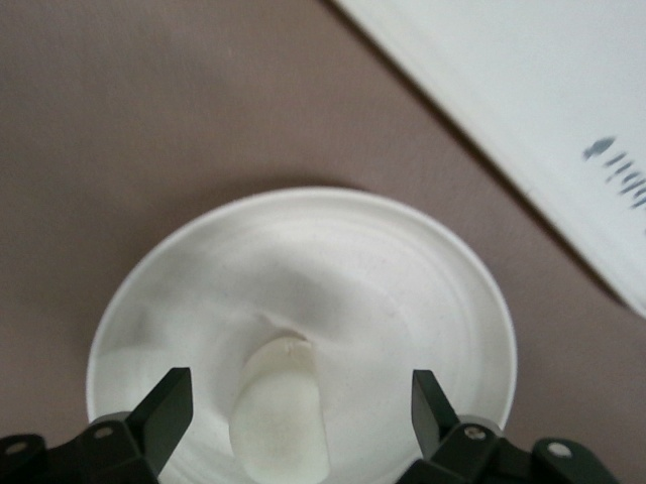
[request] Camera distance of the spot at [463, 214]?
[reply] About 19.0cm from the camera.
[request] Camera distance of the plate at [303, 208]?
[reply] About 16.7cm from the camera.
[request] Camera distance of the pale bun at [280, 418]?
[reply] About 14.7cm from the camera.
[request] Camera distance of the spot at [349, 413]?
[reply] About 19.8cm from the camera.
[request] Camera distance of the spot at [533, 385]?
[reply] About 22.1cm from the camera.
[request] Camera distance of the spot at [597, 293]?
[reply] About 21.0cm from the camera.
